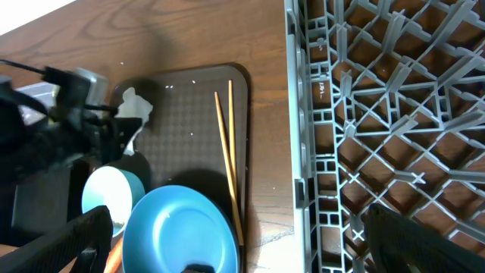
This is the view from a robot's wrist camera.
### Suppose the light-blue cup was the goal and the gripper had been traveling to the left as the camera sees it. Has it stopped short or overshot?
Stopped short

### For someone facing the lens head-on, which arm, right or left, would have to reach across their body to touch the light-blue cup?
Left

